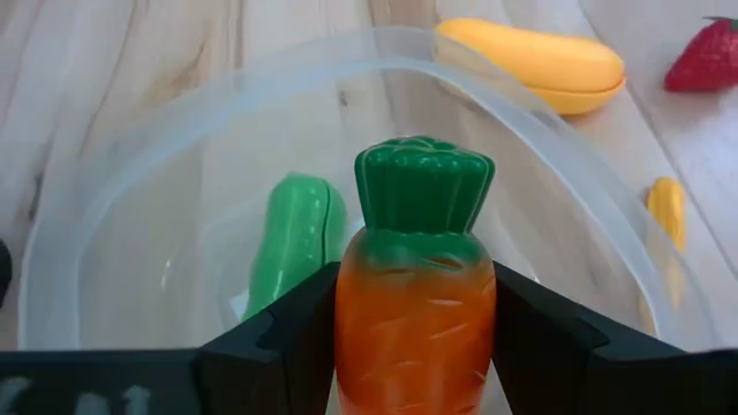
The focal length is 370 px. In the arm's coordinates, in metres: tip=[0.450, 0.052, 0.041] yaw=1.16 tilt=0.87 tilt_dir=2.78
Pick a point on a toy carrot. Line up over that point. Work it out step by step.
Toy carrot: at (415, 301)
Going straight down, the gripper lands at: (407, 276)
Gap right in the picture ≈ 0.001 m
Gap up in the picture ≈ -0.015 m
Picture right, in the arm's axes = (cos(yaw), sin(yaw)) = (cos(1.16), sin(1.16)) = (0.399, 0.917)
Picture up, in the arm's axes = (-sin(yaw), cos(yaw)) = (-0.917, 0.399)
Move = gap right × picture right + gap up × picture up = 0.001 × (0.399, 0.917) + (-0.015) × (-0.917, 0.399) = (0.014, -0.005) m
Target = tip + move = (0.450, 0.052) + (0.014, -0.005) = (0.464, 0.047) m
Distance to move = √(0.014² + (-0.005)²) = 0.015 m
Lined up to begin with (within 0.02 m)? 0.015 < 0.02, so yes
